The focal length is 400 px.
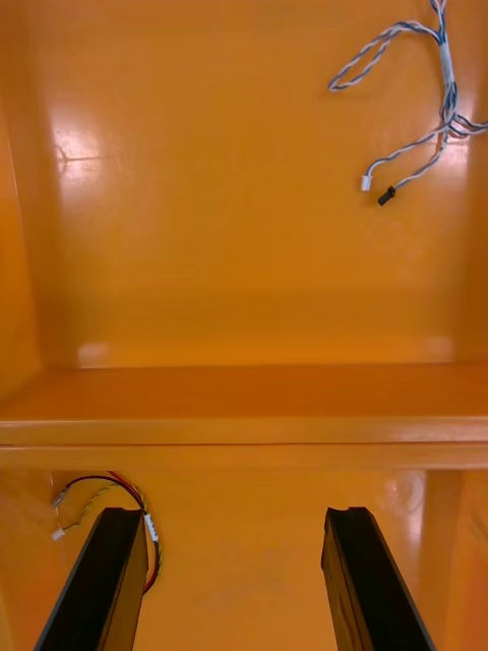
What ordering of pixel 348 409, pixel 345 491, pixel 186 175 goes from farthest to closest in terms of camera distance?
pixel 345 491, pixel 186 175, pixel 348 409

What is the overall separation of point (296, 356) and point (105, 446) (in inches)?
5.08

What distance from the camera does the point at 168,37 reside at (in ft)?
0.72

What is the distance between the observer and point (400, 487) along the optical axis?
0.29 metres

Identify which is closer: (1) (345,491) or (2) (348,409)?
(2) (348,409)

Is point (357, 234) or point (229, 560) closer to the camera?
point (357, 234)

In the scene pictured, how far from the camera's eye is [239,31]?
8.59 inches

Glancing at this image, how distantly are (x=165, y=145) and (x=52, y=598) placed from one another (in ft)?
1.09

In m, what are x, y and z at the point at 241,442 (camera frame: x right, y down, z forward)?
(0.003, 0.062, 0.212)

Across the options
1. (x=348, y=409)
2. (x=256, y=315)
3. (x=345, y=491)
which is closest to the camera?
(x=348, y=409)

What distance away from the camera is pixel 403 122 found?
226 millimetres

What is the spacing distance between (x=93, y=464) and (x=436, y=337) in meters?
0.22

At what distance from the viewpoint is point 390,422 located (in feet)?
0.67

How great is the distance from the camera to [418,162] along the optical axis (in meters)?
0.23

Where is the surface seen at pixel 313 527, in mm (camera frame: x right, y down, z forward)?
(59, 151, 299)

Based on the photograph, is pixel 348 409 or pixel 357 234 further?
pixel 357 234

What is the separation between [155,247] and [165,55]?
107mm

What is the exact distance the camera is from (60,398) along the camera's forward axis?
0.781 ft

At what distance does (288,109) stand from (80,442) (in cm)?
21.9

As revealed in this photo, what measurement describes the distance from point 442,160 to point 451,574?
0.977ft

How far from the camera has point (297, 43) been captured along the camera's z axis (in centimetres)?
21.9

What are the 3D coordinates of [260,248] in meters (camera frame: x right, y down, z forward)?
(0.016, -0.047, 0.248)

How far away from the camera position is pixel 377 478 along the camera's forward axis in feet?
0.94
